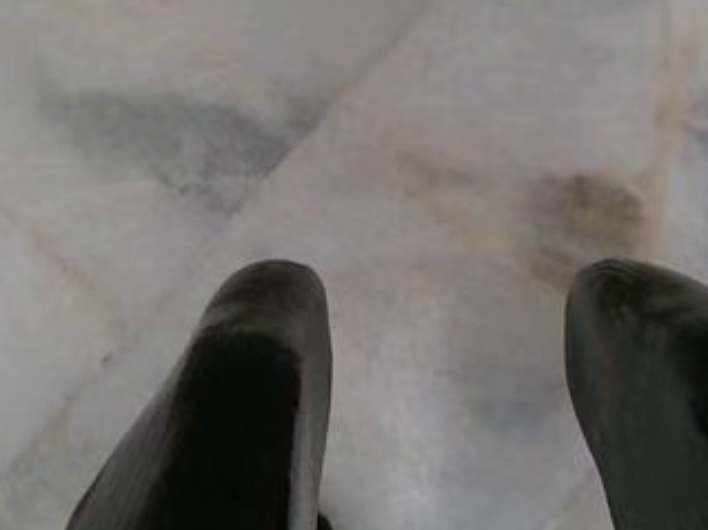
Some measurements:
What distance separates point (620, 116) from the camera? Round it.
Maybe 69 centimetres.

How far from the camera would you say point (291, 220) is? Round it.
Around 68 centimetres.

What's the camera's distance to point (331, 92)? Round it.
Depth: 70 centimetres.

